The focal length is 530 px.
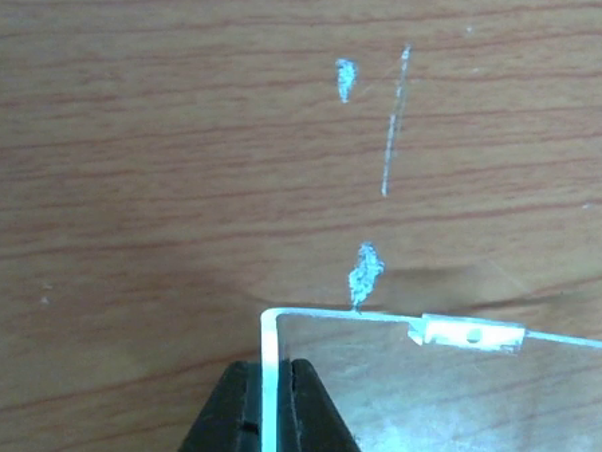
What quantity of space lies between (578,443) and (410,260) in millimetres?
59

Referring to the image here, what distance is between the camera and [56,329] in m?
0.09

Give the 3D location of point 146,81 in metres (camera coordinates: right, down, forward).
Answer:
(-0.027, -0.025, 0.089)

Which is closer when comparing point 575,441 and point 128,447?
point 128,447

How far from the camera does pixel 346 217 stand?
102mm

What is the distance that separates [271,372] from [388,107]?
2.16 inches

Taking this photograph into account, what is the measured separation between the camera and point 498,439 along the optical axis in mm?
116

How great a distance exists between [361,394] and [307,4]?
0.08 m

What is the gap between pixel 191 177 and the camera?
93 mm

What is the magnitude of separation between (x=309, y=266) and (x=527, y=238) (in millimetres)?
49

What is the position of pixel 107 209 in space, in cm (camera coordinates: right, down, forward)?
(-3.4, -0.3, 8.9)

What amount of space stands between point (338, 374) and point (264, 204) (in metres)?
0.04

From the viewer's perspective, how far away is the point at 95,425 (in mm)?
92

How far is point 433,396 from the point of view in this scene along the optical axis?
0.361ft

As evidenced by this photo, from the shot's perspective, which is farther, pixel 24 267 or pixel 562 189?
pixel 562 189

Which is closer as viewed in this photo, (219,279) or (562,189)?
(219,279)

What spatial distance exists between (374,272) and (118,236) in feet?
0.16

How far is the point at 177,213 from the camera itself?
0.09 m

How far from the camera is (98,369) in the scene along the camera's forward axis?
91mm

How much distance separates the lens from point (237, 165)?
0.10m

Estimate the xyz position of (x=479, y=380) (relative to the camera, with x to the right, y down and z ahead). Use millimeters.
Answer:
(37, 32, 113)
